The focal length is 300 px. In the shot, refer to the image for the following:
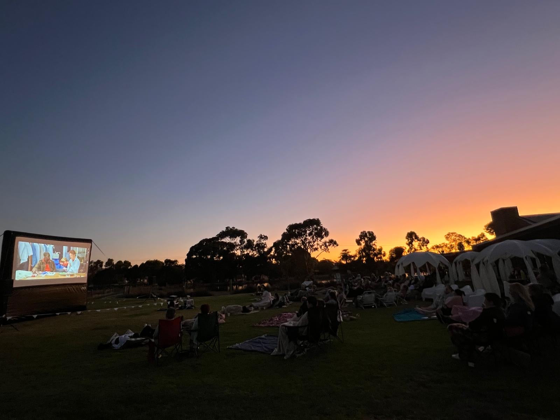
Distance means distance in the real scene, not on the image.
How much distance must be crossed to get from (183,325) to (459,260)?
74.6ft

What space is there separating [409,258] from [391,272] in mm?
32054

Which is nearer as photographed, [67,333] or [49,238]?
[67,333]

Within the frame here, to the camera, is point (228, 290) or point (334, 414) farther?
point (228, 290)

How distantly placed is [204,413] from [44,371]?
15.2 feet

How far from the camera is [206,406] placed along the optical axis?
4.02 m

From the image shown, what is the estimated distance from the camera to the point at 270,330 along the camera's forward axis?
967 cm

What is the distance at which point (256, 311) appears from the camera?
15.8m

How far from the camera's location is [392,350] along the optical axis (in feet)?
20.9

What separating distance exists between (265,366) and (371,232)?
53837mm

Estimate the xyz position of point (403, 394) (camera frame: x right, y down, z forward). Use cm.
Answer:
(166, 247, 407)

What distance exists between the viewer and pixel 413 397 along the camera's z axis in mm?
3969

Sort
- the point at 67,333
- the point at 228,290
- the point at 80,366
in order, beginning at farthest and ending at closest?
the point at 228,290, the point at 67,333, the point at 80,366

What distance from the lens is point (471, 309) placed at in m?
7.29

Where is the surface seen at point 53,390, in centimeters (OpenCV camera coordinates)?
(-369, 295, 495)

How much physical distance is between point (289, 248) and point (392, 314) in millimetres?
39196

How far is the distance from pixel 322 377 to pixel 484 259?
13.0 m

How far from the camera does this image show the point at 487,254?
46.5 feet

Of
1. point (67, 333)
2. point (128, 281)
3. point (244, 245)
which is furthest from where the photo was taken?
point (128, 281)

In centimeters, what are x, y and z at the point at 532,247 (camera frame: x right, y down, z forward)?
(1132, 167, 1359)

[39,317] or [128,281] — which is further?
[128,281]

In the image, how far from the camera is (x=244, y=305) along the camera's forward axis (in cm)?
1806

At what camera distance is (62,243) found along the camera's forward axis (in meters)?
18.5
